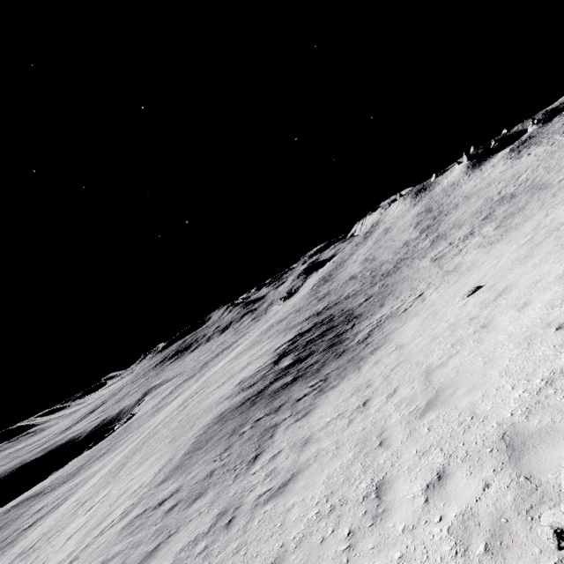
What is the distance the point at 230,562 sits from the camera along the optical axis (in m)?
5.35

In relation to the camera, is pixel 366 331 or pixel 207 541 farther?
pixel 366 331

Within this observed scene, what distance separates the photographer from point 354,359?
48.3ft

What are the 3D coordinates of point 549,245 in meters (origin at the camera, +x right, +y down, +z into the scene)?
(10.20, -1.39, 10.75)

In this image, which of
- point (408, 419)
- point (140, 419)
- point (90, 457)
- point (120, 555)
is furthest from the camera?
point (140, 419)

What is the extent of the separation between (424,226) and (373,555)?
58543 millimetres

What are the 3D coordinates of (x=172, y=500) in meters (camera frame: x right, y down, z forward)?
(-3.91, 7.76, 10.04)

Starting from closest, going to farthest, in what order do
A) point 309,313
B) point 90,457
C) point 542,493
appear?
point 542,493, point 309,313, point 90,457

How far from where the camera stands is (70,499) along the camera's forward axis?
32406mm

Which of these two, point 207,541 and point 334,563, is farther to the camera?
point 207,541

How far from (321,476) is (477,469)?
11.7 ft

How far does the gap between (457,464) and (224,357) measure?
252 ft

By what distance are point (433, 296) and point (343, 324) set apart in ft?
29.5

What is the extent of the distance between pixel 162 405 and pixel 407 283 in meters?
59.6

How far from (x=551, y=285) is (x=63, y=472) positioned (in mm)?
78377

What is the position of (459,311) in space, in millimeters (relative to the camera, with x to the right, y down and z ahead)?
(7074, 1176, 11234)

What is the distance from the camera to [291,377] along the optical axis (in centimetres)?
1734

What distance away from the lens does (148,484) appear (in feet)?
44.5

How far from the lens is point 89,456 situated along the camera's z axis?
56188 millimetres

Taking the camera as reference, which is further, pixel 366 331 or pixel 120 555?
pixel 366 331

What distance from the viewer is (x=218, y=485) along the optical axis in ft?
29.9

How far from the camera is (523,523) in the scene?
2812 millimetres

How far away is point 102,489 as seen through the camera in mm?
21562
